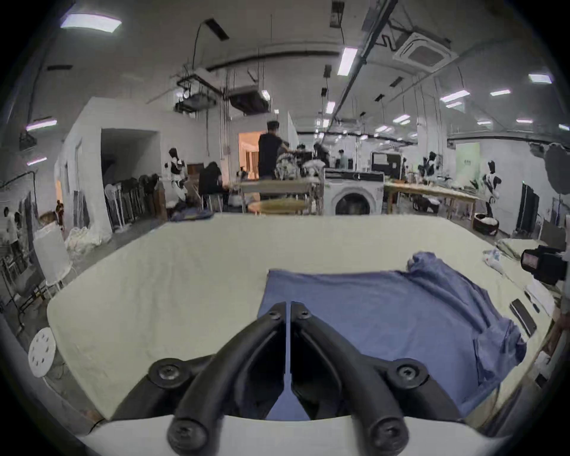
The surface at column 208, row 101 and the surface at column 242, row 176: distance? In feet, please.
11.5ft
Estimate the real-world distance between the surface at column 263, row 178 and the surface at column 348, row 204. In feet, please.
3.2ft
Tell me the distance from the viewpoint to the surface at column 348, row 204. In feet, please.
5.0ft
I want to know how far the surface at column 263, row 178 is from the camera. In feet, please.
6.1ft
